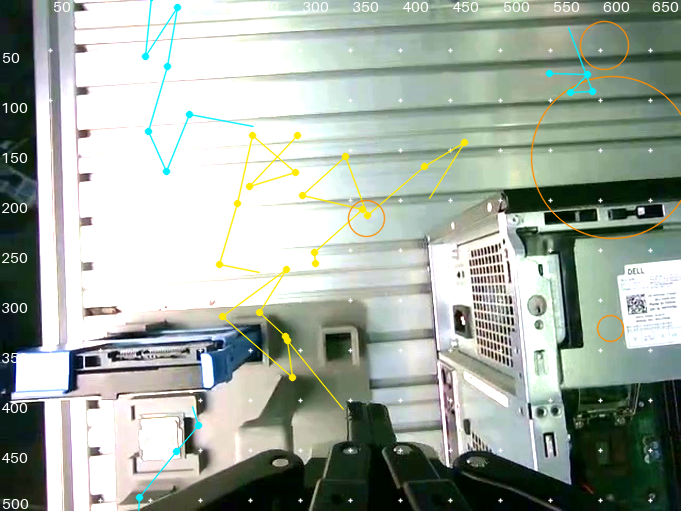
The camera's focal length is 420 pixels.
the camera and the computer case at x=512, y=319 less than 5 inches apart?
No
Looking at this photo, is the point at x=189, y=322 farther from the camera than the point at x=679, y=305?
Yes
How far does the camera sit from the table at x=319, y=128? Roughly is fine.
~15 inches
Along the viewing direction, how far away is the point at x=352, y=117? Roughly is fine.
~15 inches
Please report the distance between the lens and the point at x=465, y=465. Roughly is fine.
~4 inches
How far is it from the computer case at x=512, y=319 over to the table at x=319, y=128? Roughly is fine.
~10 inches
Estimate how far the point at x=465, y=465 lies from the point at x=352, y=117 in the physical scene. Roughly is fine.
~13 inches
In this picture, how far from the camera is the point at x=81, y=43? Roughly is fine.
~15 inches
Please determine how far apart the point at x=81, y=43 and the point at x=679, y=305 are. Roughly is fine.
~19 inches
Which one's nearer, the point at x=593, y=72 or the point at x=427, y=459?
The point at x=427, y=459
